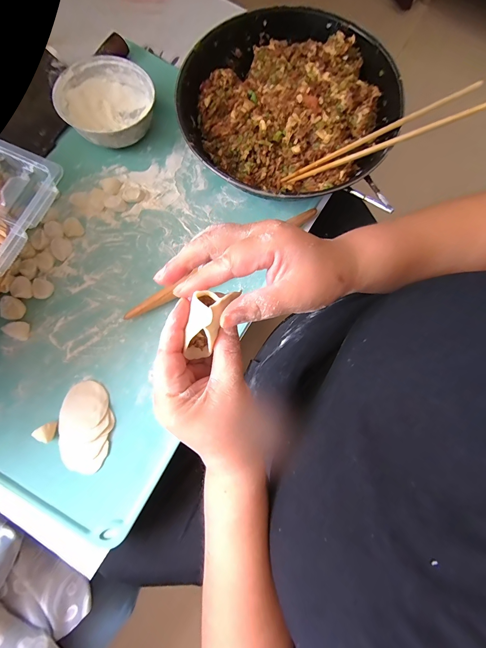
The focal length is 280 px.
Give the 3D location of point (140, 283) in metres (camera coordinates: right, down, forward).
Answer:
(-0.153, -0.060, 0.415)

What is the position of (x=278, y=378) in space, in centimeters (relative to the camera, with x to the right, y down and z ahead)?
(4.1, 6.2, 32.1)

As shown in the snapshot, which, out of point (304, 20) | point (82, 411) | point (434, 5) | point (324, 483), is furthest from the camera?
point (434, 5)

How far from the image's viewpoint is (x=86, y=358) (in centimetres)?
39.2

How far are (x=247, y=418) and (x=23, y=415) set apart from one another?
356mm

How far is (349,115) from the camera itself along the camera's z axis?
39.7 cm

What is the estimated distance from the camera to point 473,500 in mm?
134

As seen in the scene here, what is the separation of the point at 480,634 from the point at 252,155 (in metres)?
0.482

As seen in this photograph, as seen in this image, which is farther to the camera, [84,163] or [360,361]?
[84,163]

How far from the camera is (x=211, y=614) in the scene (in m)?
0.207

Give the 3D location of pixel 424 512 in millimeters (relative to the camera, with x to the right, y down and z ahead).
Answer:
(92, 96, 142)

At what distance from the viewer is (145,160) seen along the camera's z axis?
1.523 feet

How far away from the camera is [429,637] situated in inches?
4.64

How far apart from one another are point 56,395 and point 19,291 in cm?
16.0

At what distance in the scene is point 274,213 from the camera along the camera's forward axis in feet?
1.525

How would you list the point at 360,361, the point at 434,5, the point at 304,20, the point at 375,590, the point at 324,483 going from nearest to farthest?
the point at 375,590 → the point at 324,483 → the point at 360,361 → the point at 304,20 → the point at 434,5

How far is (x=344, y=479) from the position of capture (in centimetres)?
16.7

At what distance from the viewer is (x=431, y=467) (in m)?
0.150

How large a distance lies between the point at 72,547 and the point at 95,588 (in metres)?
0.218

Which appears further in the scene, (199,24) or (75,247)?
(199,24)

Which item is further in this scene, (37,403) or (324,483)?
(37,403)

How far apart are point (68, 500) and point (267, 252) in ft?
1.302

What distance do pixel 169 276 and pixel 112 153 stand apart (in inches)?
15.80
